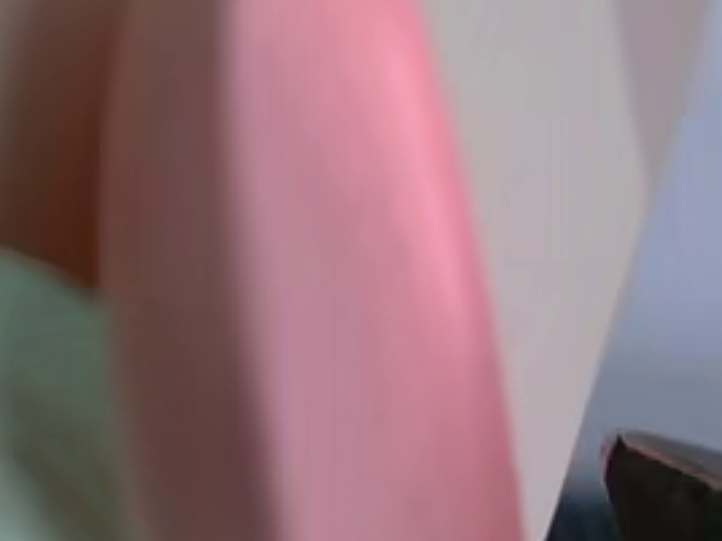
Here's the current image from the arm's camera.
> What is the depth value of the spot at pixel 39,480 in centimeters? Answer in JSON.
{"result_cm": 15.7}
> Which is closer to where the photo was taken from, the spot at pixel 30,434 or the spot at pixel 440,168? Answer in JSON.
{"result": "spot at pixel 30,434"}
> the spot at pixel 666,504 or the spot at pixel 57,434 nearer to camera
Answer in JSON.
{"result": "spot at pixel 666,504"}
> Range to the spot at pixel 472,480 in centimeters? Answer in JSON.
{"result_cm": 26.7}
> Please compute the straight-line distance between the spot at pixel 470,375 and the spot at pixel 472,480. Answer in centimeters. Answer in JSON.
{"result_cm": 2.6}
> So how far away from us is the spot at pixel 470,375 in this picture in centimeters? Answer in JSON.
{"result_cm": 27.4}
